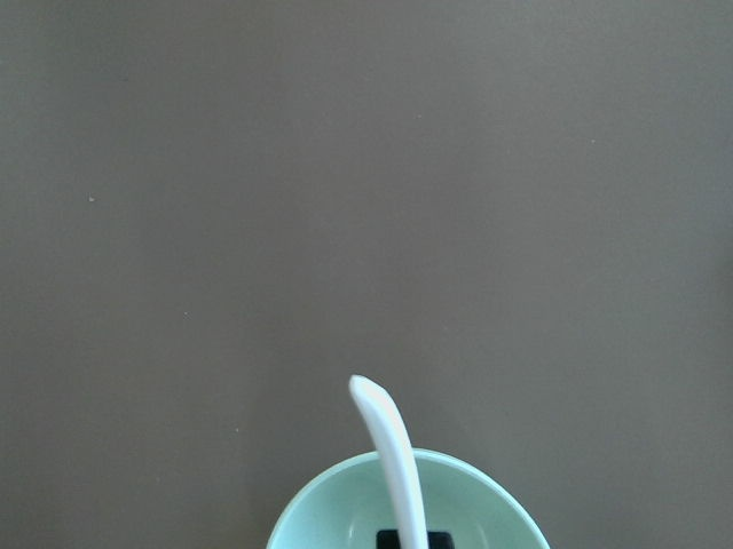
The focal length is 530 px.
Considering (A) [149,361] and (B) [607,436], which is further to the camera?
(A) [149,361]

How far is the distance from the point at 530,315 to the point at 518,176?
0.245 ft

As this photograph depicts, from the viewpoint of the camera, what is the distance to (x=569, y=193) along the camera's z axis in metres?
0.28

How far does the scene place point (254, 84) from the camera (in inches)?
12.37

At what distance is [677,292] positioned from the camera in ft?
0.88

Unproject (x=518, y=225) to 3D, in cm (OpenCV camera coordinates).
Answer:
(8.1, -2.5, 28.4)

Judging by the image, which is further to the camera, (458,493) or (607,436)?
(607,436)

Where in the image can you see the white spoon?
(385, 447)

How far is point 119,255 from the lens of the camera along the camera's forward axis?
0.32 metres

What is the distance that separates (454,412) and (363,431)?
5.1 cm

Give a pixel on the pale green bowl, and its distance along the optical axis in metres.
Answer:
(325, 517), 0.261 metres

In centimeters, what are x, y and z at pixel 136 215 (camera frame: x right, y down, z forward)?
(-14.1, -3.5, 32.3)

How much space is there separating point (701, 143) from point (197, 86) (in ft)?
0.93

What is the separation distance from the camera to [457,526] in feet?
0.87

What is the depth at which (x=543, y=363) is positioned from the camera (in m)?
0.28

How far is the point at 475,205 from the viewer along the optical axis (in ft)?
0.95

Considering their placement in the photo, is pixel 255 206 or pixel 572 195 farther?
pixel 255 206

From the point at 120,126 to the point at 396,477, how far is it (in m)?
0.26

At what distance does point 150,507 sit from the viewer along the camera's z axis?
31.2 cm
